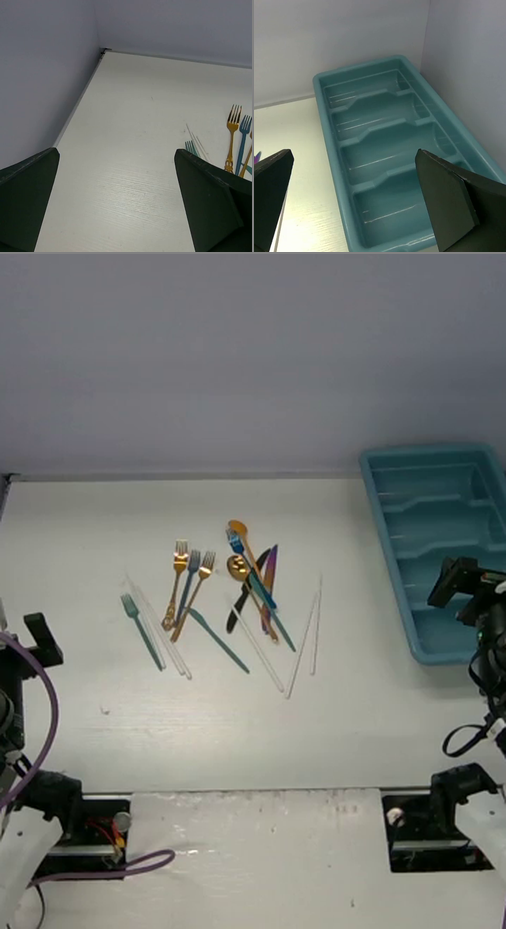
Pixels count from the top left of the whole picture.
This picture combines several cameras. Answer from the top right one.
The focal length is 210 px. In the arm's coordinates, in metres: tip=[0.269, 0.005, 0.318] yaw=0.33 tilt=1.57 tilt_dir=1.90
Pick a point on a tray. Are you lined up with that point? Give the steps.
Tray: at (324, 120)
Where the gripper would land if it went straight down: (372, 246)
Gap right in the image ≈ -0.098 m
Gap up in the image ≈ 0.251 m
Image right, in the arm's axes = (cos(yaw), sin(yaw)) = (cos(0.33), sin(0.33)) = (0.946, 0.324)
Image up, in the arm's axes = (-sin(yaw), cos(yaw)) = (-0.324, 0.946)
Move = gap right × image right + gap up × image up = -0.098 × (0.946, 0.324) + 0.251 × (-0.324, 0.946) = (-0.174, 0.206) m
Target = tip + move = (0.269, 0.005) + (-0.174, 0.206) = (0.095, 0.211) m
Length of the move = √((-0.174)² + 0.206²) = 0.270 m
Lined up (within 0.02 m)? 0.270 ≥ 0.02, so no
